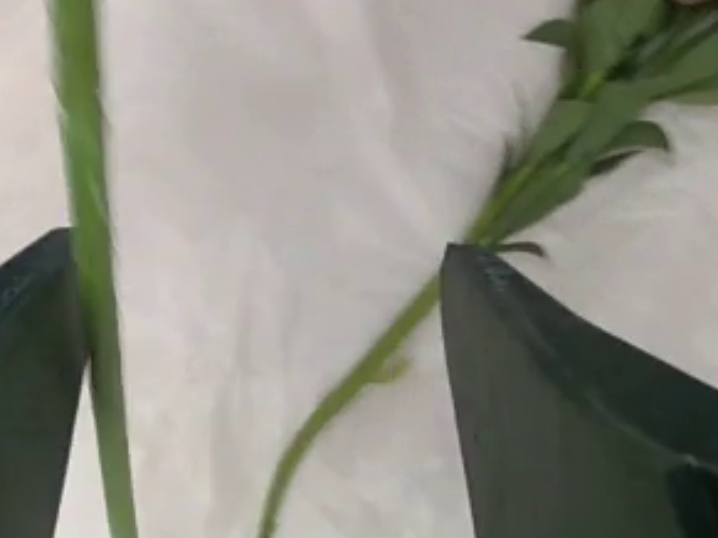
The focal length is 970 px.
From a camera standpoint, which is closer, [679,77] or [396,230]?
[679,77]

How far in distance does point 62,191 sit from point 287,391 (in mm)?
115

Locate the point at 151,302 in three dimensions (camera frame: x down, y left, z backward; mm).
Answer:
(12, 77, -357)

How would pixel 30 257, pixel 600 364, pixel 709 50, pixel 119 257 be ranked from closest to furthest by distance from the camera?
pixel 600 364 < pixel 30 257 < pixel 709 50 < pixel 119 257

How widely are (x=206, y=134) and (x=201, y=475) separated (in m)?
0.125

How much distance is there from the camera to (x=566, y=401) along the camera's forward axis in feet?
0.291

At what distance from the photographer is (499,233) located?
1.139 ft

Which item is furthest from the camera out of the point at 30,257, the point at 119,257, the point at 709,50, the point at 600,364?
the point at 119,257

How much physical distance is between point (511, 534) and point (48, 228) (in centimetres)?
29.0

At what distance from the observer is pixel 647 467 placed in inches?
2.76

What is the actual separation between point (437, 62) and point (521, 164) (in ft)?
0.179

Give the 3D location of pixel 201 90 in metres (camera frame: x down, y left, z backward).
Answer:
(-0.070, 0.062, -0.368)

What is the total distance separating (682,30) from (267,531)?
224 mm

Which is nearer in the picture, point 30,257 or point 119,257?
point 30,257

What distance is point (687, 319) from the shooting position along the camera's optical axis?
0.352 m

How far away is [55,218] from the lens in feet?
1.191

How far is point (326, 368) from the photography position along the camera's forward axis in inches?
13.90

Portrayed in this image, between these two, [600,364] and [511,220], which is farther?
[511,220]

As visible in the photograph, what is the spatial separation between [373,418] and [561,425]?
264 millimetres

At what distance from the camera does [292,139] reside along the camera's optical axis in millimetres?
365

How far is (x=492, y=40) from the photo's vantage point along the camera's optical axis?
36.8 centimetres

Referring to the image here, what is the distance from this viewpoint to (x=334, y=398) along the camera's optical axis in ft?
1.150

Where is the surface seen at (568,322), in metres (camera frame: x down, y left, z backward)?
(0.006, -0.023, -0.111)
